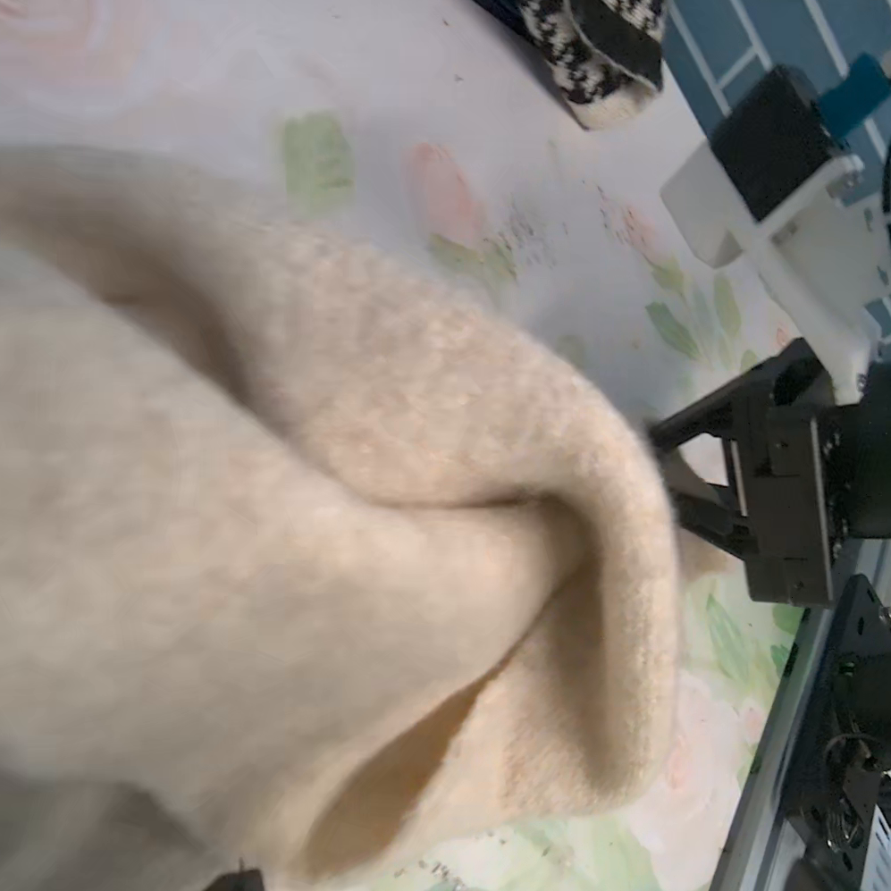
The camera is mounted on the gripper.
Input: To get my fingers lined up with the black-and-white patterned cloth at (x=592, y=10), which way and how far do I move sideways? A rough figure will do.
Output: 35 millimeters to the right.
Input: What's the forward offset of the black-and-white patterned cloth from the fingertips along the tool axis? A rough figure will do.
Output: Around 322 millimeters.
